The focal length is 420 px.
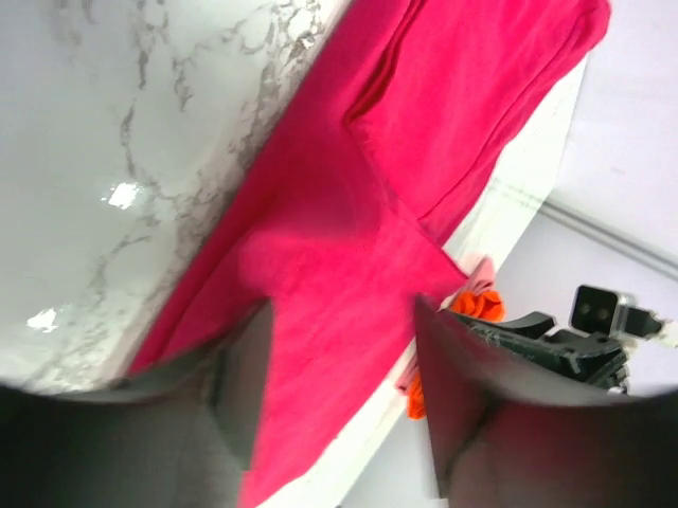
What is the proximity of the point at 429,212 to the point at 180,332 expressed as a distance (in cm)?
16.1

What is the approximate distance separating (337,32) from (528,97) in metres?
0.199

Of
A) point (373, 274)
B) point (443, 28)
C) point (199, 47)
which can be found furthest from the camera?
point (373, 274)

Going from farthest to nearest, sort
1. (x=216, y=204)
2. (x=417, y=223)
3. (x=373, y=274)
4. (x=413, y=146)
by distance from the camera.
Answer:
(x=417, y=223), (x=373, y=274), (x=413, y=146), (x=216, y=204)

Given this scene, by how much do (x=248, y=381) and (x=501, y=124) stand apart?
23.5 cm

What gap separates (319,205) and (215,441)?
0.288 ft

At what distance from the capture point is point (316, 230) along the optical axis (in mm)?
154

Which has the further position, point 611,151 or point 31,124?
point 611,151

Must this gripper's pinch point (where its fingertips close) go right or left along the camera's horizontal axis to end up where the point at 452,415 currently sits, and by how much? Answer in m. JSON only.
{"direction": "right", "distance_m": 0.027}

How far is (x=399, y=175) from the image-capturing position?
19.6 cm

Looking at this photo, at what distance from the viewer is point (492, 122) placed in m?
0.257

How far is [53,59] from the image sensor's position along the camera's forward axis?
78mm

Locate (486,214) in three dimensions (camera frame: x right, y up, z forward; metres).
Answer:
(0.149, 0.043, 0.436)

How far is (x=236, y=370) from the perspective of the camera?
10.2cm

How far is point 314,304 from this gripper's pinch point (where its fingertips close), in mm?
40

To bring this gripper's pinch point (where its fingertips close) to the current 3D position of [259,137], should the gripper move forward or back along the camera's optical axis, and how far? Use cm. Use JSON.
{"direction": "back", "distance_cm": 1.9}

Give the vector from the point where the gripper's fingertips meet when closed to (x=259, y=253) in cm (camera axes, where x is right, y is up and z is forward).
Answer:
(-2.8, 1.9, -0.7)

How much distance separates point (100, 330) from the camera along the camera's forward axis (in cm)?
12.1

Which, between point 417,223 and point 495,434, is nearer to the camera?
point 495,434

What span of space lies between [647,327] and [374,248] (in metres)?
0.273

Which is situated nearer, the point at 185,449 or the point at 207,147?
the point at 185,449

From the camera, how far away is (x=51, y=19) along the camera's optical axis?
7.5cm

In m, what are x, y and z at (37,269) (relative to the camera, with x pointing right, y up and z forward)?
(-0.073, -0.003, 0.097)

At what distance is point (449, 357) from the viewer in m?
0.099

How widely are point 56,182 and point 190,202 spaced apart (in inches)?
1.44

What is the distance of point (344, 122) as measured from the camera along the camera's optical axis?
0.476 feet

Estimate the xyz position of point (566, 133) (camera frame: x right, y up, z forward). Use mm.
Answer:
(305, 168, 567)
